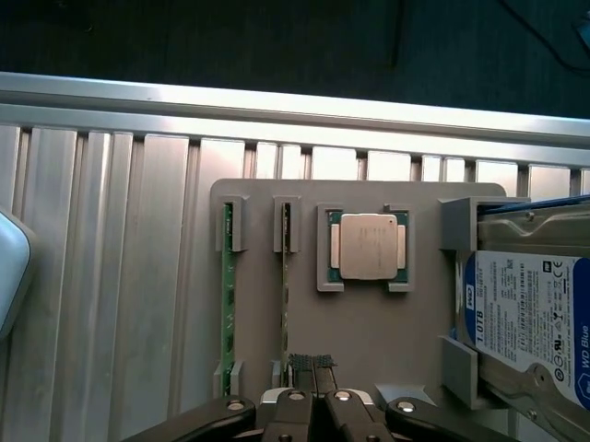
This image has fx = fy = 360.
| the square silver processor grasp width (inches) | 1.5 |
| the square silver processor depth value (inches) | 9.3 |
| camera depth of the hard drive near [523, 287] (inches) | 6.9 |
